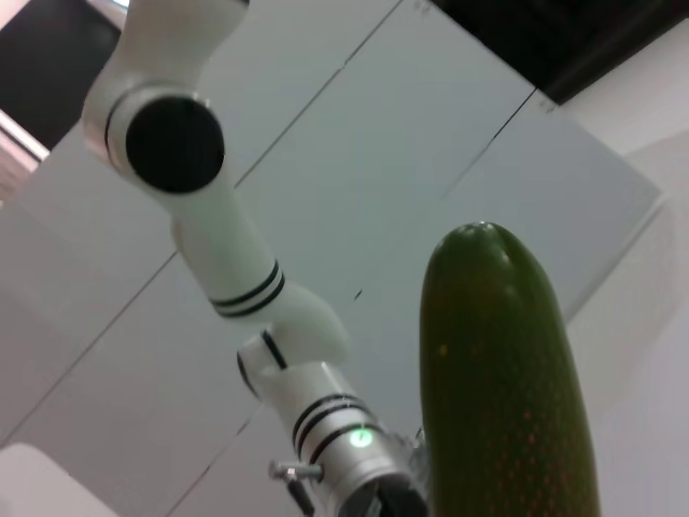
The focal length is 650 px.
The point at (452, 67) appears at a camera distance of 1193 millimeters.
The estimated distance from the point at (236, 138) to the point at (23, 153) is 1885 millimeters.
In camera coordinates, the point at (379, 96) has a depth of 1177 millimeters.
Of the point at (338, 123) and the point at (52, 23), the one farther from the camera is the point at (52, 23).
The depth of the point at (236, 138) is 1152 millimeters.
